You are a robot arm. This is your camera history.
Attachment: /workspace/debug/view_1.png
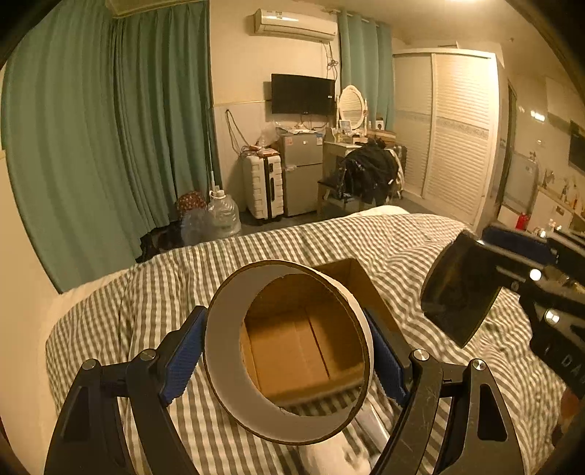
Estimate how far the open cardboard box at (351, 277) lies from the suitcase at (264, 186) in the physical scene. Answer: 1.64 meters.
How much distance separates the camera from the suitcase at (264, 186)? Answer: 1.91 meters.
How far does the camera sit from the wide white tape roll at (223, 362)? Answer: 0.10 meters.
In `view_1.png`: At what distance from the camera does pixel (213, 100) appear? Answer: 1.72 meters.
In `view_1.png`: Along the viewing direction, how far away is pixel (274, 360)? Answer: 0.35 meters.
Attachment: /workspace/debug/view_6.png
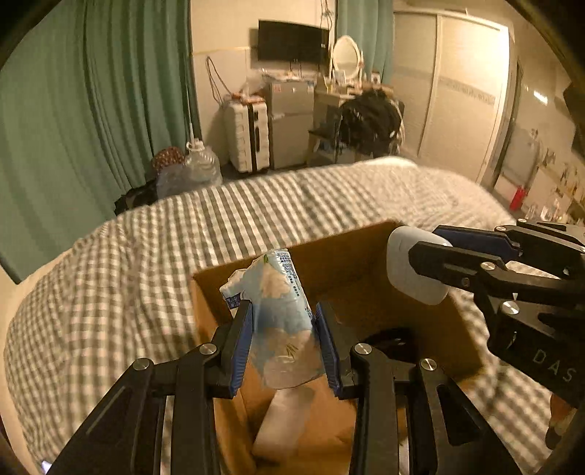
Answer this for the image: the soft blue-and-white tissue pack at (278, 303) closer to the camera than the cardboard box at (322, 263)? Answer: Yes.
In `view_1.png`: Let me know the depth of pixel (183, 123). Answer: 1.80 meters.
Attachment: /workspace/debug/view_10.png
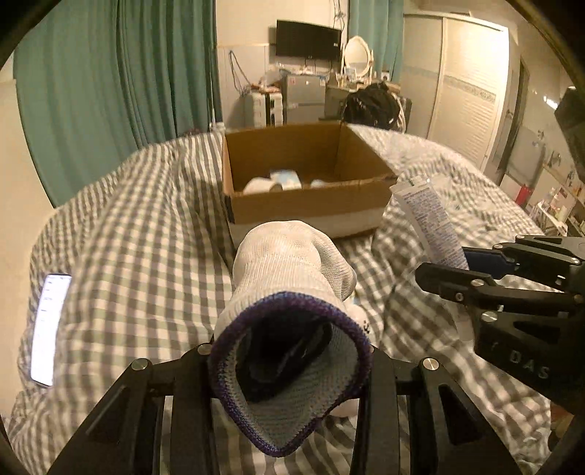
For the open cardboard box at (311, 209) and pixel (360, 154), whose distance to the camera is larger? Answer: Pixel (360, 154).
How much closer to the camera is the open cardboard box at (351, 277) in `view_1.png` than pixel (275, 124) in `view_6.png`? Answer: 1.21 meters.
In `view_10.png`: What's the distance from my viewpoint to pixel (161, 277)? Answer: 0.20 meters.
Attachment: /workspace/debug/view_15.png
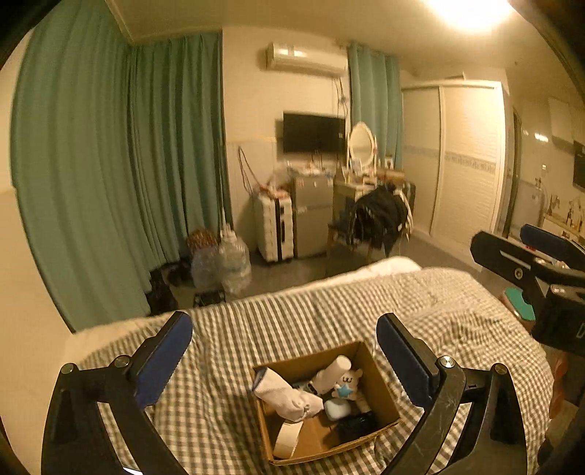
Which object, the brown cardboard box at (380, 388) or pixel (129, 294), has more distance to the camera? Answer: Pixel (129, 294).
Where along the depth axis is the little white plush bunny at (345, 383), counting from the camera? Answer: 0.37 meters.
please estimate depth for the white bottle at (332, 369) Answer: 0.36 meters.
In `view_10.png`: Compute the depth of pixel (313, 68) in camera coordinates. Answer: 1.80 meters.
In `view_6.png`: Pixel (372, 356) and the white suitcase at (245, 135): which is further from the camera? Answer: The white suitcase at (245, 135).
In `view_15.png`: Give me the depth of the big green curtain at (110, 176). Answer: 1.16 meters.
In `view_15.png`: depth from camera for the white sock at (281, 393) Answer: 0.31 meters.
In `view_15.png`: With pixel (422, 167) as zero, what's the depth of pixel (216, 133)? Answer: -0.42 meters.
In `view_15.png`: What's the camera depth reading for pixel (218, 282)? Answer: 1.85 meters.
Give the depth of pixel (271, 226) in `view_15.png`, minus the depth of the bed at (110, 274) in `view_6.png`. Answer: 1.72 meters.
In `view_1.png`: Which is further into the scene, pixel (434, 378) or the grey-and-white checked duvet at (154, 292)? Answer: The grey-and-white checked duvet at (154, 292).
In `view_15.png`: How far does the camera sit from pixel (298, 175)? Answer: 1.97 meters.
